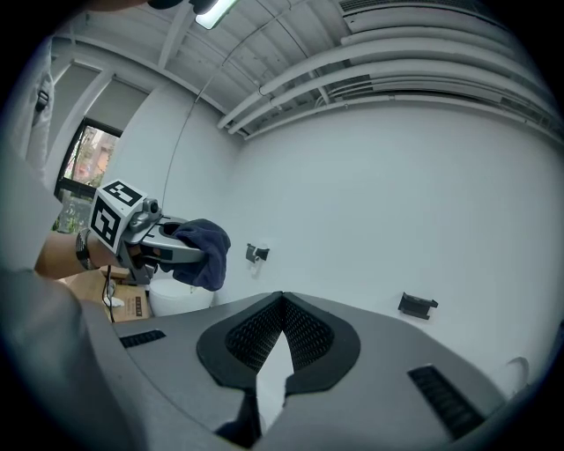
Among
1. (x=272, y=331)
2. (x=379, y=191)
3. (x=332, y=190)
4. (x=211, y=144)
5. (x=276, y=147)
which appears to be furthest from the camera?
(x=211, y=144)

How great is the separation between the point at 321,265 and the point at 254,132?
1879 millimetres

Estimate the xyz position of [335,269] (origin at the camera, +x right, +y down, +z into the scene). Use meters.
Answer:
(0.299, 0.250, 0.727)

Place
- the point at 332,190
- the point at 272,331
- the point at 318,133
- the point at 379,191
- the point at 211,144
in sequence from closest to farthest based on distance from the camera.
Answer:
1. the point at 272,331
2. the point at 379,191
3. the point at 332,190
4. the point at 318,133
5. the point at 211,144

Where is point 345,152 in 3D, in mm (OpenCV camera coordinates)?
(452, -543, 846)

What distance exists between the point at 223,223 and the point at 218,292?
84.0cm

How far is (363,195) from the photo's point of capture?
722 mm

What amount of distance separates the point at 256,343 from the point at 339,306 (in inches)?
2.46

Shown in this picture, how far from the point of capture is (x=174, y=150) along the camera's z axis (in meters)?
1.178

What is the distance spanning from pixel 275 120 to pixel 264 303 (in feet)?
6.804

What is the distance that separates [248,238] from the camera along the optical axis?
1236mm

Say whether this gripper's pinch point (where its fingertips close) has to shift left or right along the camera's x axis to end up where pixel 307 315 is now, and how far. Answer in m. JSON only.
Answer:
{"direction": "right", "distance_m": 0.022}

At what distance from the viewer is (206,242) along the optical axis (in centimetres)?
17.7

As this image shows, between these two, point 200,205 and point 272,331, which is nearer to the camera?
point 272,331

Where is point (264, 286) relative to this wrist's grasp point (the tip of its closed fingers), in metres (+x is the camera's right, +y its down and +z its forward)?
(-0.144, 0.418, 0.886)

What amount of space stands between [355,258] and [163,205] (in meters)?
1.894

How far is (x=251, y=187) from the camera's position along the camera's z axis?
1.406m

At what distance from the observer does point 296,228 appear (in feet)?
3.114

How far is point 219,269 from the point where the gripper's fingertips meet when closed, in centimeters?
12.5

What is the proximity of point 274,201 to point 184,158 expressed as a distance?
128.7 centimetres

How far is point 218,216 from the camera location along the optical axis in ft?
5.686

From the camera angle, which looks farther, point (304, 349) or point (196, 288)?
point (196, 288)

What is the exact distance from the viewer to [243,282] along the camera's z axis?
1.141 meters

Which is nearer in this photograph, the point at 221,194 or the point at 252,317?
the point at 252,317

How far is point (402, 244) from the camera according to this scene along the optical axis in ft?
1.793

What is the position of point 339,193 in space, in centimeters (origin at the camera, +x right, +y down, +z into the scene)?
(36.4, -22.1, 81.7)

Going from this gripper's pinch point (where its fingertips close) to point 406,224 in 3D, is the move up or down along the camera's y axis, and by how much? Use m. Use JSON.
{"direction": "up", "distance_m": 0.069}
